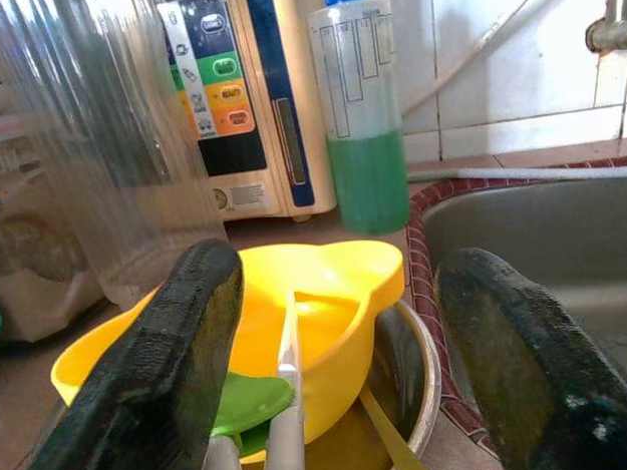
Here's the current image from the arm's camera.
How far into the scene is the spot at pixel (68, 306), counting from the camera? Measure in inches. The camera is 10.5 in from the spot at pixel (68, 306).
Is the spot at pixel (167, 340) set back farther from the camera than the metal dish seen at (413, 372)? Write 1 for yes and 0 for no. 0
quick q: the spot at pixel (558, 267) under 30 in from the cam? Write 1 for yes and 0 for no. 1
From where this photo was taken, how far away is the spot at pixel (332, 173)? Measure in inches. Approximately 13.1 in.
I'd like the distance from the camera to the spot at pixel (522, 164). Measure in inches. About 16.8 in.
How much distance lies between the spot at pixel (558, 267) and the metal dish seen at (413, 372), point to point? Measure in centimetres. 33.9 cm
